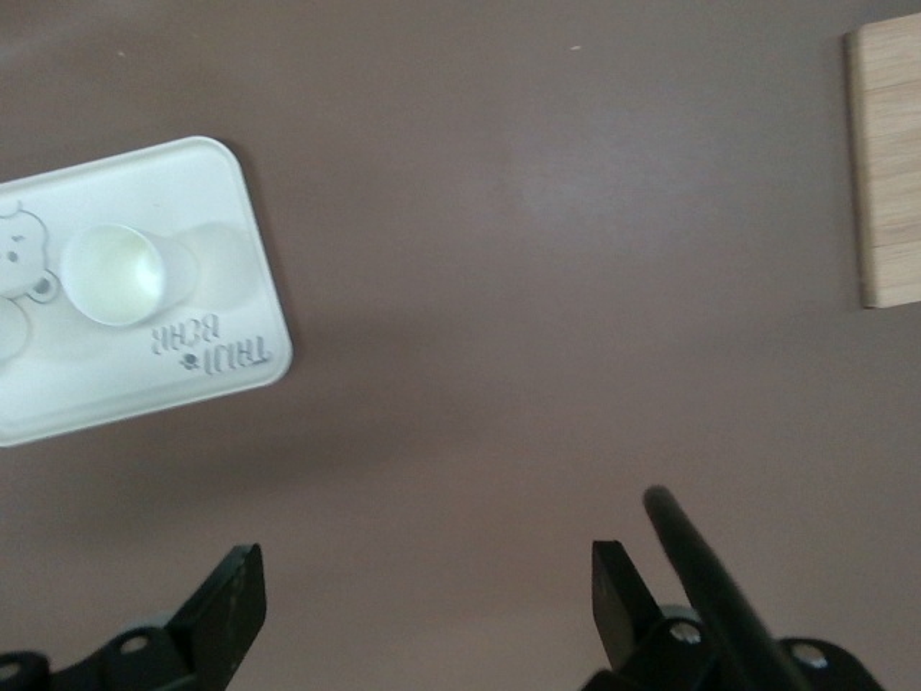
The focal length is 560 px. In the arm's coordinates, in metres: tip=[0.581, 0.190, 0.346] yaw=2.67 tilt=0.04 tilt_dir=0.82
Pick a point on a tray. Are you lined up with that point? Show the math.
Tray: at (146, 389)
Spot straight below the gripper: (452, 354)
Error right in the picture ≈ -0.282 m
Error up in the picture ≈ -0.030 m
Picture right, in the arm's axes = (cos(yaw), sin(yaw)) = (cos(2.67), sin(2.67)) = (-0.891, 0.454)
Picture up, in the arm's axes = (-sin(yaw), cos(yaw)) = (-0.454, -0.891)
Move = error right × picture right + error up × picture up = -0.282 × (-0.891, 0.454) + (-0.030) × (-0.454, -0.891) = (0.265, -0.101) m
Target = tip + move = (0.581, 0.190) + (0.265, -0.101) = (0.846, 0.089) m
Distance to move = √(0.265² + (-0.101)²) = 0.284 m
Lined up (within 0.02 m)? 0.284 ≥ 0.02, so no
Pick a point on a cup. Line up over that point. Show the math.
Cup: at (115, 274)
Spot straight below the gripper: (452, 354)
Error right in the picture ≈ -0.287 m
Error up in the picture ≈ 0.077 m
Picture right, in the arm's axes = (cos(yaw), sin(yaw)) = (cos(2.67), sin(2.67)) = (-0.891, 0.454)
Picture up, in the arm's axes = (-sin(yaw), cos(yaw)) = (-0.454, -0.891)
Move = error right × picture right + error up × picture up = -0.287 × (-0.891, 0.454) + 0.077 × (-0.454, -0.891) = (0.221, -0.199) m
Target = tip + move = (0.581, 0.190) + (0.221, -0.199) = (0.802, -0.009) m
Distance to move = √(0.221² + (-0.199)²) = 0.297 m
Lined up already (within 0.02 m)? 0.297 ≥ 0.02, so no
